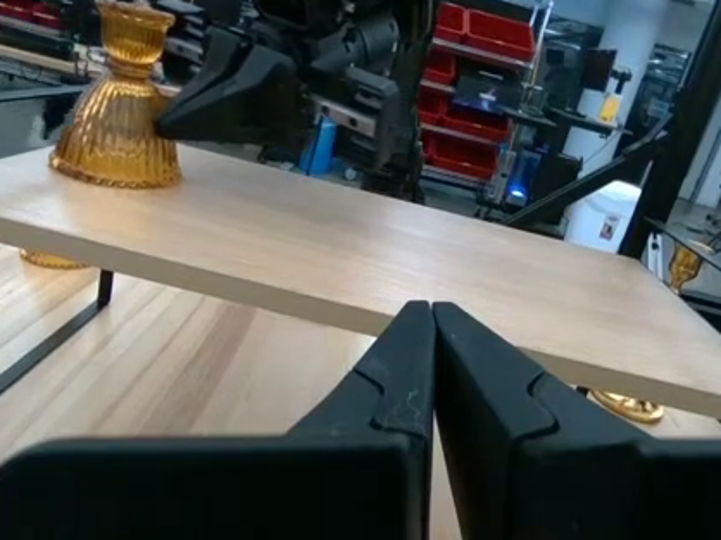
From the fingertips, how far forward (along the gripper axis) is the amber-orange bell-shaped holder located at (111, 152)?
19.2 centimetres.
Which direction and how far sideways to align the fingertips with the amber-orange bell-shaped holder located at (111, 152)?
Left: 15.3 centimetres.
